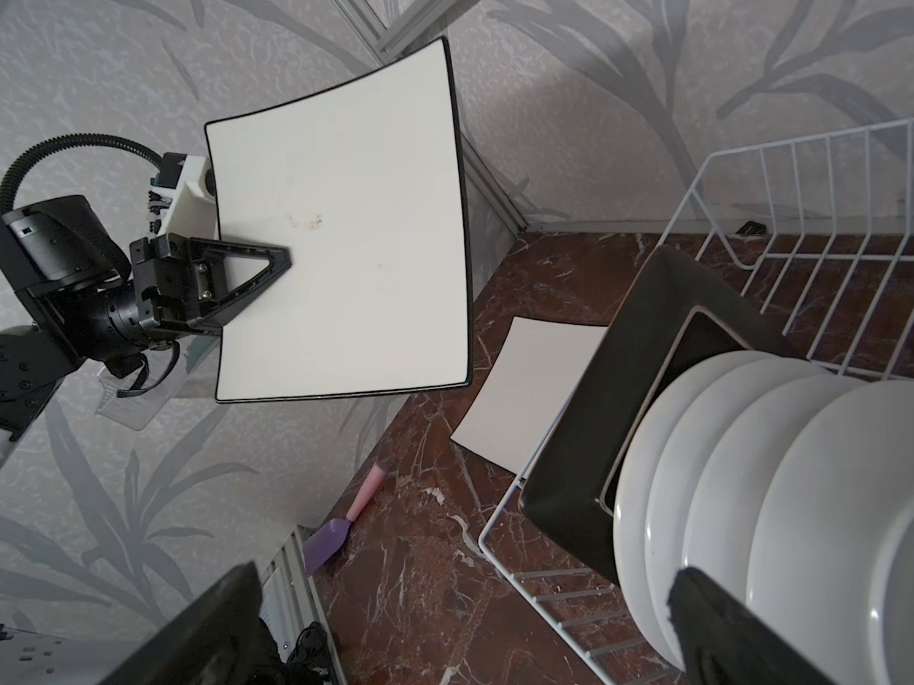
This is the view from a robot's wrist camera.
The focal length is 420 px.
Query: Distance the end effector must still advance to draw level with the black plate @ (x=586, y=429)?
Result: roughly 14.3 cm
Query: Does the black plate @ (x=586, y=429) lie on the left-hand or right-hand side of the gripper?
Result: right
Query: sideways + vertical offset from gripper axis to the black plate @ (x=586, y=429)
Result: right: 8.1 cm; down: 6.9 cm
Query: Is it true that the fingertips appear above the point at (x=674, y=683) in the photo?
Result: yes
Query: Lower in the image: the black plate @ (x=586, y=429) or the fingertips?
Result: the fingertips
